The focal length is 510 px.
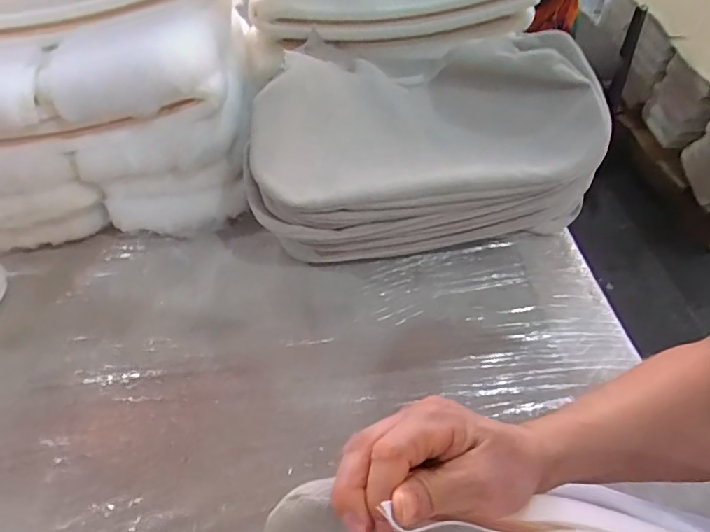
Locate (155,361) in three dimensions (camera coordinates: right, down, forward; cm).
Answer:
(-26.3, 12.6, 67.3)

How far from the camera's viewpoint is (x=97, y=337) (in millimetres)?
704

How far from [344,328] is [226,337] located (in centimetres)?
15.7

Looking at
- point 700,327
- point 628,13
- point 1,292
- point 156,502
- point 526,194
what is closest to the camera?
point 156,502

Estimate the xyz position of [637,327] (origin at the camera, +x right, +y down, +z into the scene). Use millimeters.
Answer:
(788, 173, 1428)

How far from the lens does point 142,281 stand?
29.93 inches

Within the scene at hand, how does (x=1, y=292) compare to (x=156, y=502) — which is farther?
(x=1, y=292)

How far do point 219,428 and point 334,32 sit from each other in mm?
632

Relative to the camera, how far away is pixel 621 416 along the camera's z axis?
36.7 centimetres

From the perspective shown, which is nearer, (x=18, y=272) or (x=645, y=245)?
(x=18, y=272)

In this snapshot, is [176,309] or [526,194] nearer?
[526,194]

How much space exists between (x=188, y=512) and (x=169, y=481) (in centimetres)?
4.1

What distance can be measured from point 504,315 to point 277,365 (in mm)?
305

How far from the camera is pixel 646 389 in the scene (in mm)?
382

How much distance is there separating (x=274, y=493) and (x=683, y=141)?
5.461 feet

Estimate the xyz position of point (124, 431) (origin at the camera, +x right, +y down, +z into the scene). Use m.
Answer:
(-0.276, 0.199, 0.615)

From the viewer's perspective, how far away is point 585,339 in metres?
0.663

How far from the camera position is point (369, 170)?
64.7 centimetres

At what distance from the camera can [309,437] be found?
1.941 ft

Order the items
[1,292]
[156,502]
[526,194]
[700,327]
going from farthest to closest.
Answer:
[700,327] > [1,292] > [526,194] > [156,502]

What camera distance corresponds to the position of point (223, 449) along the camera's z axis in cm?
59.2

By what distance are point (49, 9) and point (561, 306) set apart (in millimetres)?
800

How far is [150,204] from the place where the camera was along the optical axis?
2.484ft
